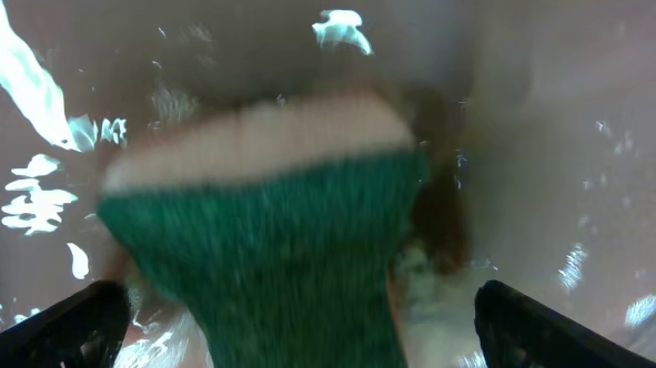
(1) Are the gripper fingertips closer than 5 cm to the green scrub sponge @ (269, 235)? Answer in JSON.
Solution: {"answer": true}
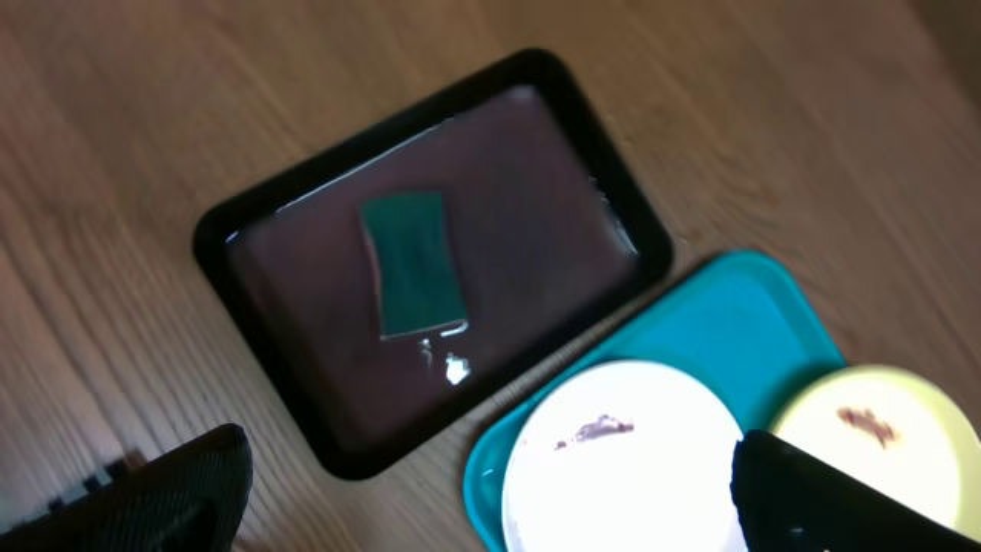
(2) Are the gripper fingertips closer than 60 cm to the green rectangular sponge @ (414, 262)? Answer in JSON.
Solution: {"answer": true}
